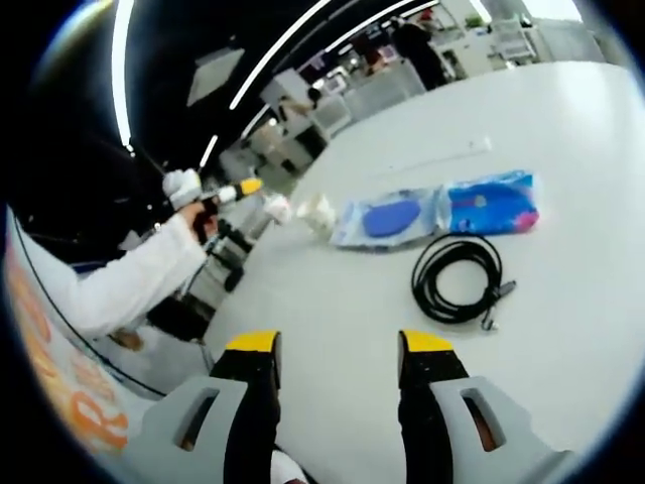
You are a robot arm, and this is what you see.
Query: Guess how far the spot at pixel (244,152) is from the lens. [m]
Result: 4.05 metres
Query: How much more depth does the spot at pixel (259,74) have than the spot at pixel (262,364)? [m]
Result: 2.98 metres
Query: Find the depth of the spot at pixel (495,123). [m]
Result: 0.32 metres
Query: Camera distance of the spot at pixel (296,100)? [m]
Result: 2.94 metres
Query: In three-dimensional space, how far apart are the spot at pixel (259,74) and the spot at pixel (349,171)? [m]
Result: 4.06 metres
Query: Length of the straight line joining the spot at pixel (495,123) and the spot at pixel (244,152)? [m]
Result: 4.63 metres
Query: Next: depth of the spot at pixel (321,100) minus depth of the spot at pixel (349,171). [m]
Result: 1.75 metres
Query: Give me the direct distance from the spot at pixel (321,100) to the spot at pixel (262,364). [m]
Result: 2.92 metres
